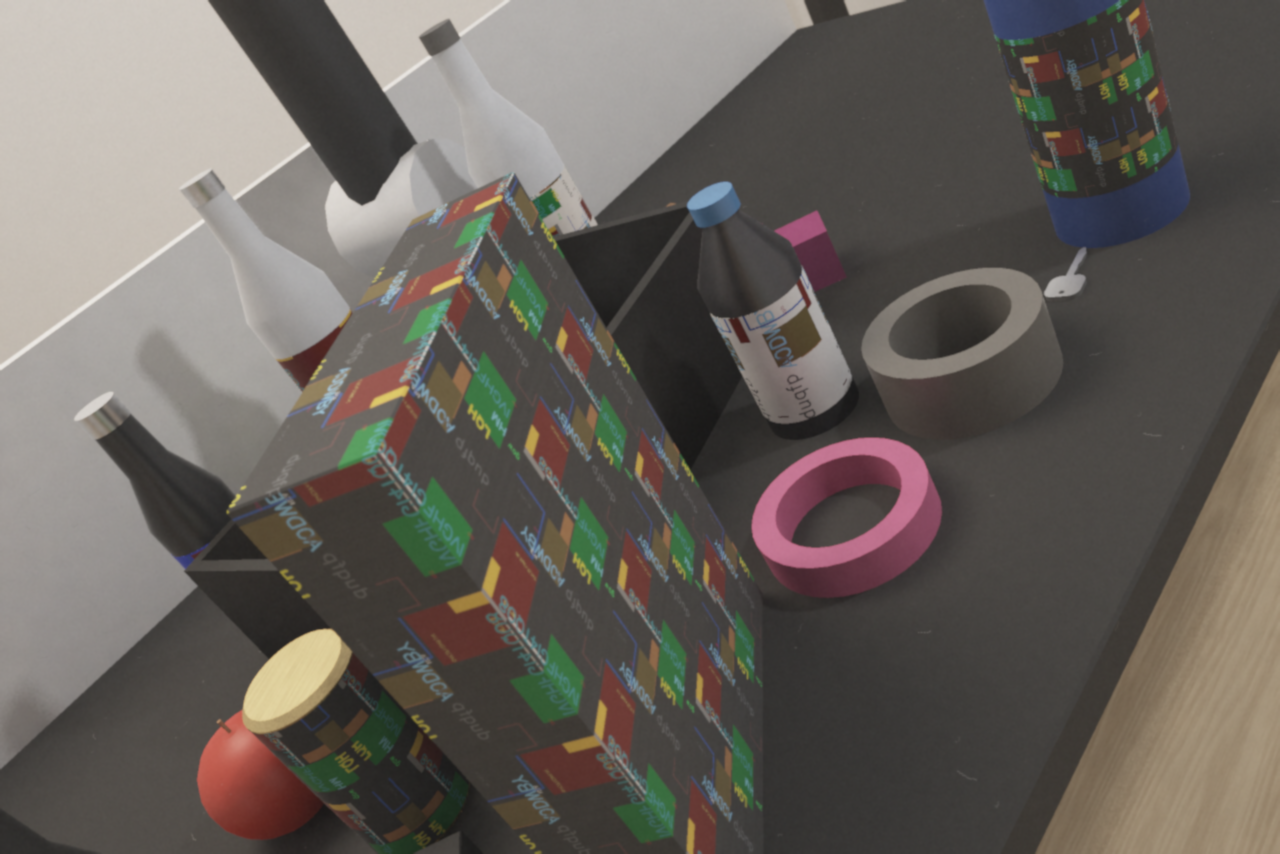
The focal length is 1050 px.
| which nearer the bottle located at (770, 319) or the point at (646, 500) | the point at (646, 500) |
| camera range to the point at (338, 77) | 89.5 cm |
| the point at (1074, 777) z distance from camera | 112.7 cm |
